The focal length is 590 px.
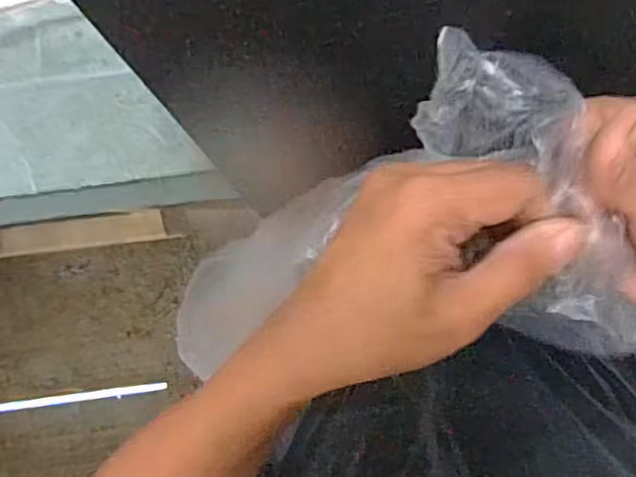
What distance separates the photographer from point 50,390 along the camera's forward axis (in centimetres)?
160.6

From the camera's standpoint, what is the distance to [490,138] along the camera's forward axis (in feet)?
0.823

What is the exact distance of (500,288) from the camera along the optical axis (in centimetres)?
19.4

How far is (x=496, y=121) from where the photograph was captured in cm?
24.2

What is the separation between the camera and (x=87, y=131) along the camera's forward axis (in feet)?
1.409

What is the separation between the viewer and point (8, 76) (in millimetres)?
428

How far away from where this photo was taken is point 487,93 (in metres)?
0.236

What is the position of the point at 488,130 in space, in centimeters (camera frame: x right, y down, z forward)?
(7.3, -4.4, 24.8)

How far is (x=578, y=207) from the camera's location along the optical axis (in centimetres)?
19.7

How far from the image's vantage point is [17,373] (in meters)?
1.578
